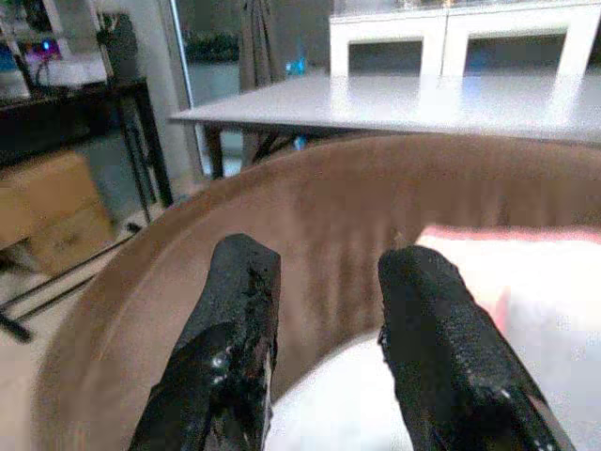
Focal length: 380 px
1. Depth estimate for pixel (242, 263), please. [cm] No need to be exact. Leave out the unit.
8
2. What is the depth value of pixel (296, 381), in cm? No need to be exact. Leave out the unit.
48
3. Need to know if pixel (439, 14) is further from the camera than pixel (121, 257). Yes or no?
yes
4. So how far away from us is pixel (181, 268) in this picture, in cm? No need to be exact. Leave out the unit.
43
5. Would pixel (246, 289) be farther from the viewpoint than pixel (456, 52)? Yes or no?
no
